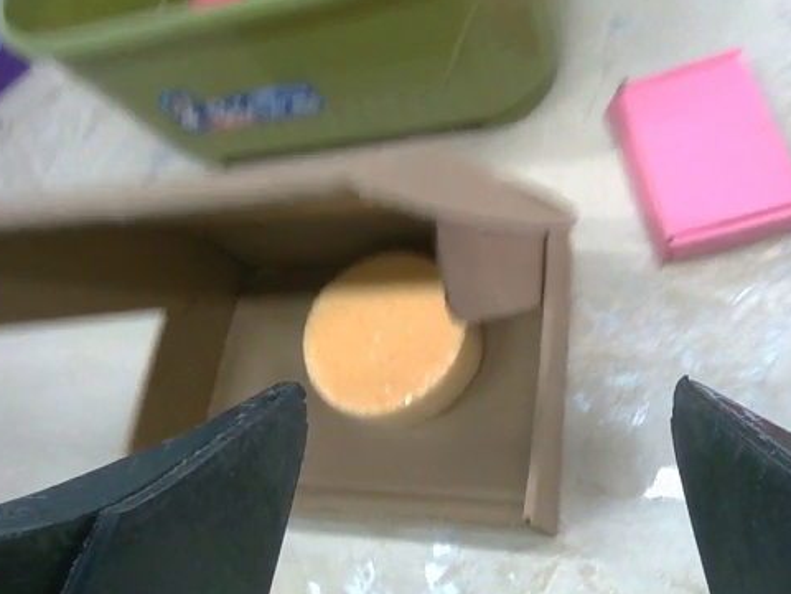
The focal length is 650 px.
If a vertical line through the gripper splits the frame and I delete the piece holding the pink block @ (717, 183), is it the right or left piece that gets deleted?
Right
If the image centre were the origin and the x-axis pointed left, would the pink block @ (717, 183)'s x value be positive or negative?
Negative
